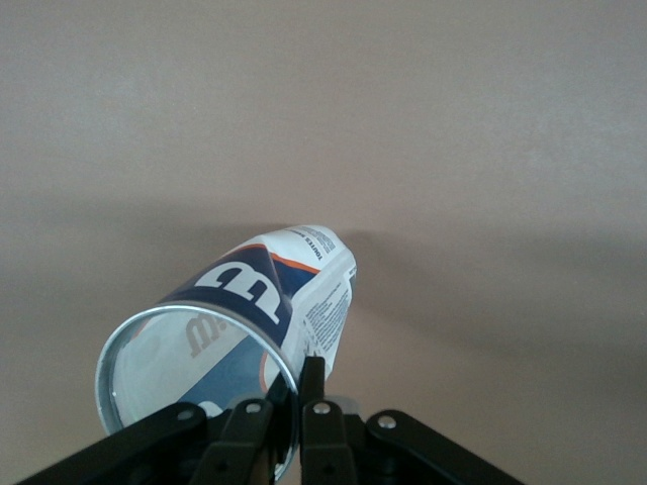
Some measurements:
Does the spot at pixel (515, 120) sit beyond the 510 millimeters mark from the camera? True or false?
False
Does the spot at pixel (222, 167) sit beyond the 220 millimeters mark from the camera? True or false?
True
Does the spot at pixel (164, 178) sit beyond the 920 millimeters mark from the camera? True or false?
False
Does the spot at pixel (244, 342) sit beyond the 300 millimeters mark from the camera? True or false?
False
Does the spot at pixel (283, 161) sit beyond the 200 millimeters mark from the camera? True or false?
True
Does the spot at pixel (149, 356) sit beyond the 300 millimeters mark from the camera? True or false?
False
